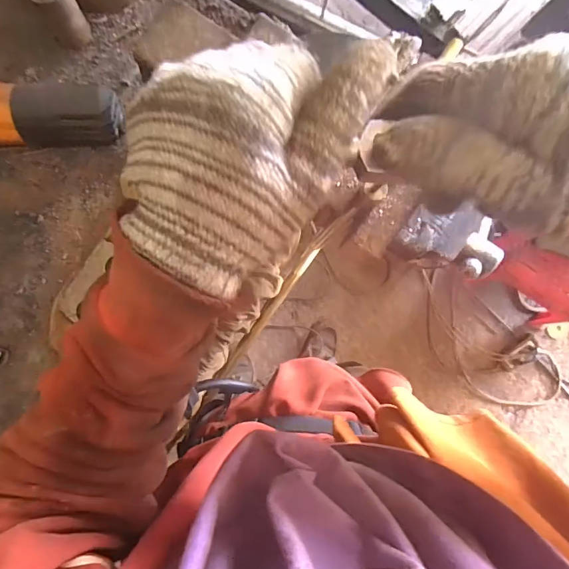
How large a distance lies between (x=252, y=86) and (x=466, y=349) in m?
1.355

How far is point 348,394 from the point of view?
465 millimetres

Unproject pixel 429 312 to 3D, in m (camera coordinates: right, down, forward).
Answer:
(0.452, 0.093, 1.346)

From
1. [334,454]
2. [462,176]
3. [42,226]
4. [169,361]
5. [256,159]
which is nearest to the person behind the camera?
[256,159]

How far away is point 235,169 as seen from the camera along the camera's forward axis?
0.574ft

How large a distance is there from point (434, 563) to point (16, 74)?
60.9 centimetres

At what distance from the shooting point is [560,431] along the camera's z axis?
4.410 feet

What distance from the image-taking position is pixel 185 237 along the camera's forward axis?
0.189 m

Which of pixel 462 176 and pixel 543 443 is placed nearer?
pixel 462 176

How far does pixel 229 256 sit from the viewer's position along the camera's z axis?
7.69 inches

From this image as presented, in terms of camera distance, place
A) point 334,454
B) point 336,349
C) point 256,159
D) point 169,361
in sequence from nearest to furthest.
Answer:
1. point 256,159
2. point 169,361
3. point 334,454
4. point 336,349

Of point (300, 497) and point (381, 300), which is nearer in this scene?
point (300, 497)

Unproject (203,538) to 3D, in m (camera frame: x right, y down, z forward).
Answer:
(-0.039, 0.121, 0.185)

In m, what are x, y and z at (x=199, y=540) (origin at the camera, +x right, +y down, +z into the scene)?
(-0.040, 0.121, 0.182)

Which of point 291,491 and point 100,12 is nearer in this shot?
point 291,491

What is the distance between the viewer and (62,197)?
46.6 cm

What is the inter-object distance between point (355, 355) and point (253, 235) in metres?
1.178

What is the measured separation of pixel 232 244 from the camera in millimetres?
193

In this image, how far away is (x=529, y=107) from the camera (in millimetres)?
175

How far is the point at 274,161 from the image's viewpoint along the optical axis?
0.181 meters

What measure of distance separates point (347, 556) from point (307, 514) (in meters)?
0.026

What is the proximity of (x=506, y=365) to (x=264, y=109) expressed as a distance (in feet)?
4.659

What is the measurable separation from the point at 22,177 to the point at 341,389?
1.512 feet
